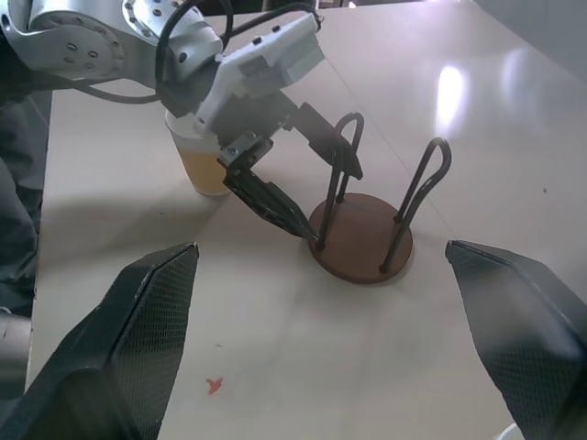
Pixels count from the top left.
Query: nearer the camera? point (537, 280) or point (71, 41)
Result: point (537, 280)
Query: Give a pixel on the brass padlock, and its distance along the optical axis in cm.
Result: no brass padlock in view
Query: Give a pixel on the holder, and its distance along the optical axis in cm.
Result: (362, 238), 35.2 centimeters
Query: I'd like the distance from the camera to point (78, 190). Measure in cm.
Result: 37.2 centimeters
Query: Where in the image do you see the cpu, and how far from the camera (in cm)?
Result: no cpu in this image
